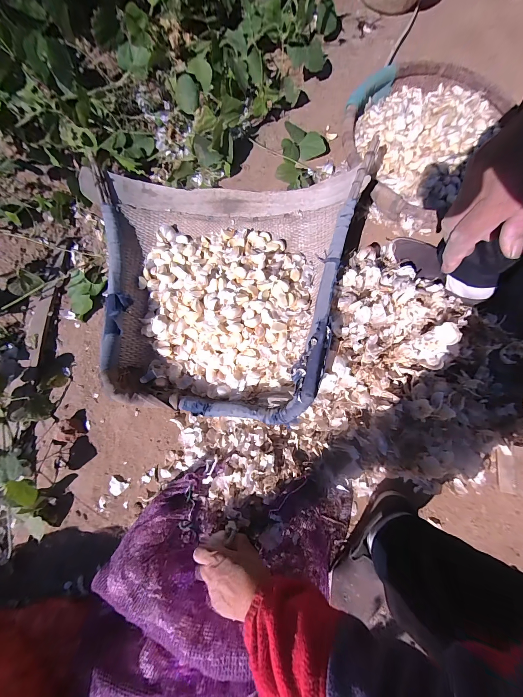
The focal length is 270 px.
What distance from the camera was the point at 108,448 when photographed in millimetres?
576

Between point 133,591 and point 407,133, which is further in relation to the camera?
point 407,133

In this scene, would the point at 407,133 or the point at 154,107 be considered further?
the point at 154,107

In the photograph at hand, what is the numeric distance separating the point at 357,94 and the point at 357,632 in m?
0.942

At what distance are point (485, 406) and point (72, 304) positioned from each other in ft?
2.950

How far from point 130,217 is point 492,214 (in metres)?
0.669

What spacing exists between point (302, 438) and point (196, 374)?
0.240 meters

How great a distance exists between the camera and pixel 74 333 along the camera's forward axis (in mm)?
632

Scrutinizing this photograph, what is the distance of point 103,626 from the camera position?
0.469m

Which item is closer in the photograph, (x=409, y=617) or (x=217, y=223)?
(x=409, y=617)

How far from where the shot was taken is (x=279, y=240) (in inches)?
24.71

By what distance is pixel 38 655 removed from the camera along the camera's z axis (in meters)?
0.438

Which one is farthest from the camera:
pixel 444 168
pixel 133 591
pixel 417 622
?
pixel 444 168

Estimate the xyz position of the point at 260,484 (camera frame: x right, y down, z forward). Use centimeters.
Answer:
(-0.1, 23.3, 46.7)

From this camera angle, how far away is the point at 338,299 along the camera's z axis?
54.6cm

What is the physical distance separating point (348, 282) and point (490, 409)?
0.368 m

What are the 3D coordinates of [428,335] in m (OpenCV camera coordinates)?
(0.311, -0.024, 0.507)

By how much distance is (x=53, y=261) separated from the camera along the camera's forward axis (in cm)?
64.2

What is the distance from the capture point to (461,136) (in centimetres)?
58.4

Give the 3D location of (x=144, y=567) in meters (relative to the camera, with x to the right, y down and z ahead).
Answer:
(-0.177, 0.331, 0.412)

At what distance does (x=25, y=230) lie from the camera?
0.643 metres

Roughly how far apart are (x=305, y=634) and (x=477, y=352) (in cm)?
55.1

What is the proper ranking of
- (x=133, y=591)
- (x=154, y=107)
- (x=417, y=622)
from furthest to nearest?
(x=154, y=107) > (x=133, y=591) > (x=417, y=622)
